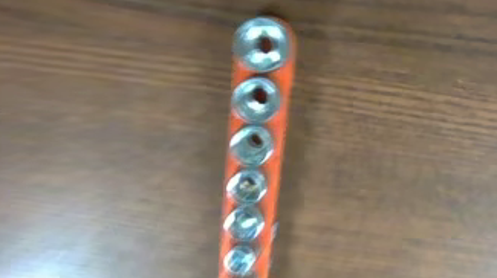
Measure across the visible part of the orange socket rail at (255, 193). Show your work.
Real size ≈ 1.7 cm
Edges: (224, 192), (278, 195)
Size in the image = sqrt((278 - 224)^2 + (195 - 192)^2) = 54 px
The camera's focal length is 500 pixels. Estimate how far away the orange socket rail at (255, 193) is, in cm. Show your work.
Depth = focal length * real size / size in the image = 500 * 1.7 / 54 = 15.7 cm
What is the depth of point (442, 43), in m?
0.161
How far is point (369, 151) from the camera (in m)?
0.171
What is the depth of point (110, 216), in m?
0.183
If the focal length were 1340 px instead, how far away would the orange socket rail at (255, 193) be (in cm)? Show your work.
Depth = focal length * real size / size in the image = 1340 * 1.7 / 54 = 42.2 cm
